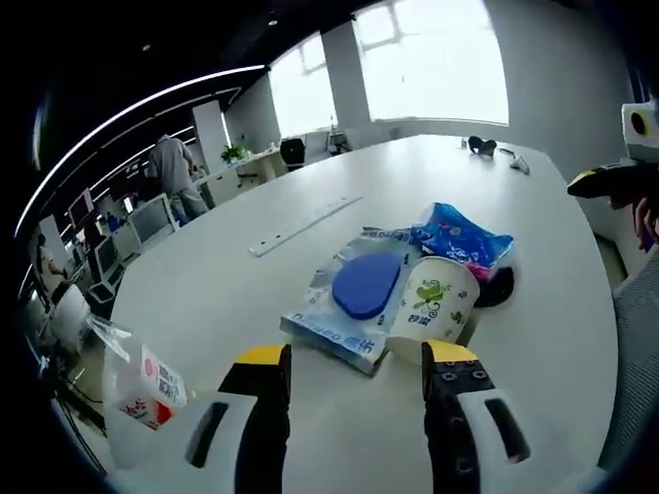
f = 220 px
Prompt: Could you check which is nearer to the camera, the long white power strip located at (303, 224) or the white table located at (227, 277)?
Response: white table

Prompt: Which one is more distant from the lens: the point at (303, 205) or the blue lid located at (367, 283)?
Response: point at (303, 205)

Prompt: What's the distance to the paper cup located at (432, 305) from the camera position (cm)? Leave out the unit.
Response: 15.5

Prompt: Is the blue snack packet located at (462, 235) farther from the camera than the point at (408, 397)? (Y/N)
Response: Y

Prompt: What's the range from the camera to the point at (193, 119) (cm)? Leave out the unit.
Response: 346.1

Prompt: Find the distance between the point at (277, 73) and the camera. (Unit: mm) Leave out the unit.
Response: 2947

